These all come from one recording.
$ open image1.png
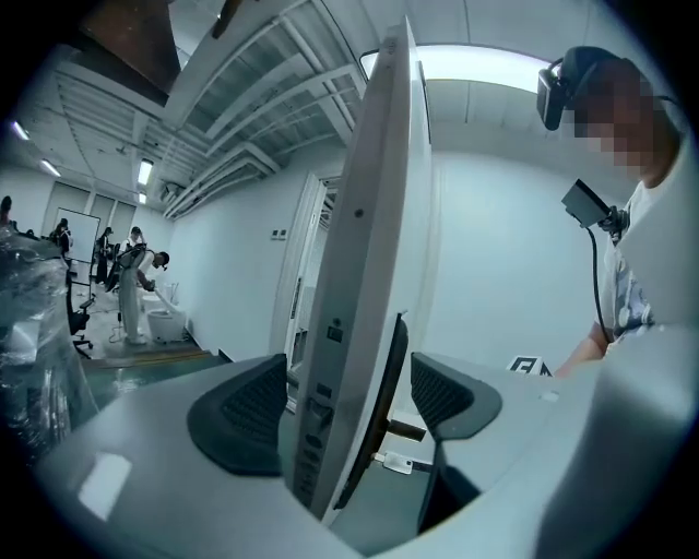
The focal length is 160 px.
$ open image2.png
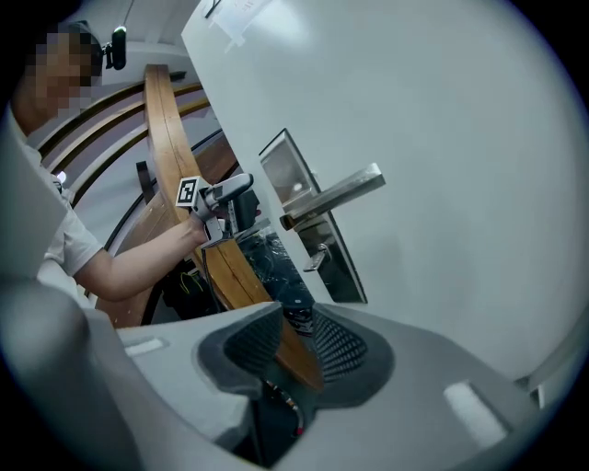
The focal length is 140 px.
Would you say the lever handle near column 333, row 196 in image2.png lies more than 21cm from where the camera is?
No.

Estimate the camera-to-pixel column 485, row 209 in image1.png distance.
82.0cm.

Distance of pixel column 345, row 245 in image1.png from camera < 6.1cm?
No.

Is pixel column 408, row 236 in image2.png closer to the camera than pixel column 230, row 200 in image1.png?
Yes.

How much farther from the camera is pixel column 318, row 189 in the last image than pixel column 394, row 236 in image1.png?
11.5cm.

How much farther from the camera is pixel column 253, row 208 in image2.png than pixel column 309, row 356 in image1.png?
17.2cm.

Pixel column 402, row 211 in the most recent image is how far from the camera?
14.9cm.

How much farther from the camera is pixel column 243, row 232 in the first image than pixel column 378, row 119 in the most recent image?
184.6cm.

